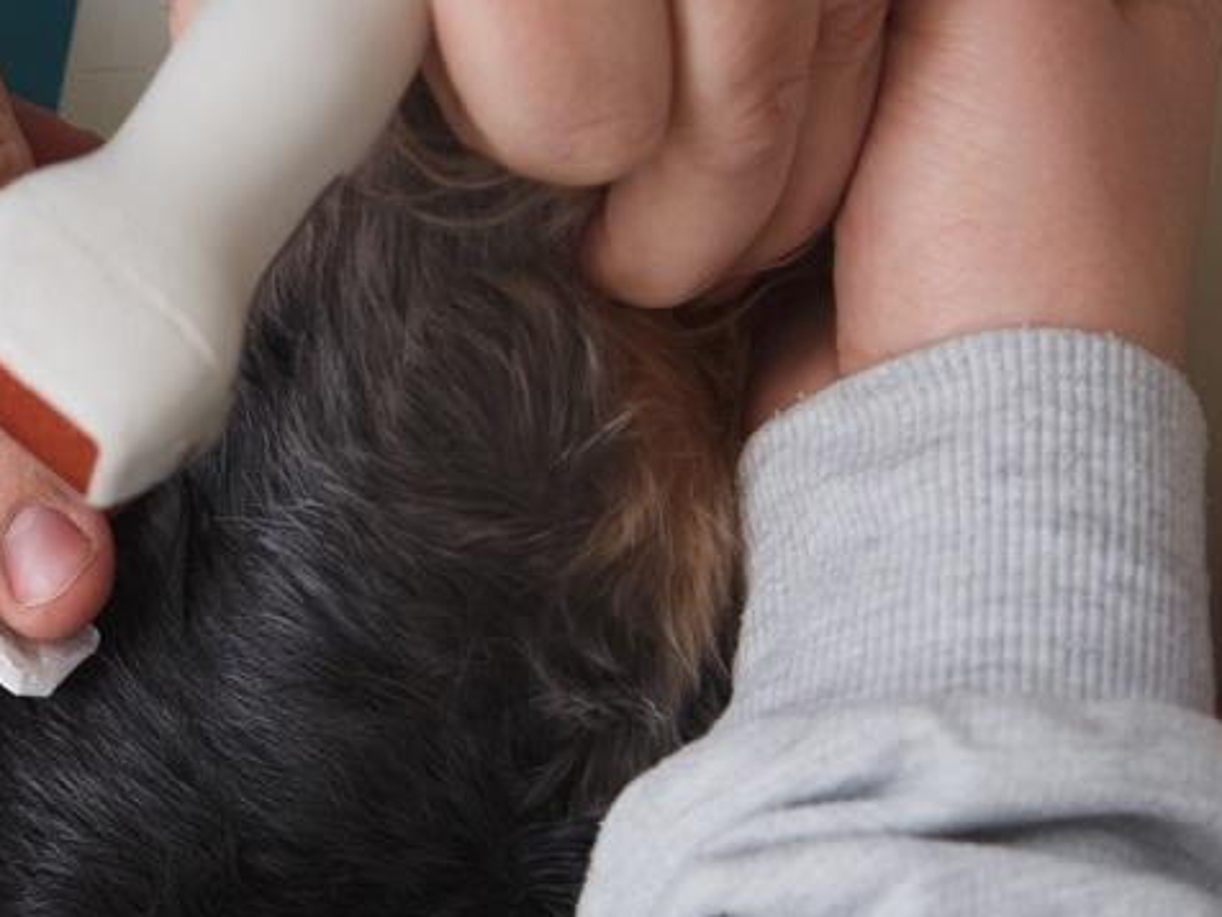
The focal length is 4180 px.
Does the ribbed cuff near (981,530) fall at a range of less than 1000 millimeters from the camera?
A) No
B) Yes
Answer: B) Yes
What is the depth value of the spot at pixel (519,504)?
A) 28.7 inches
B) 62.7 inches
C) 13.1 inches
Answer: A) 28.7 inches
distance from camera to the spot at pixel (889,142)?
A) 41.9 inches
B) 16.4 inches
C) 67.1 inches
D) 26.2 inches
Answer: D) 26.2 inches
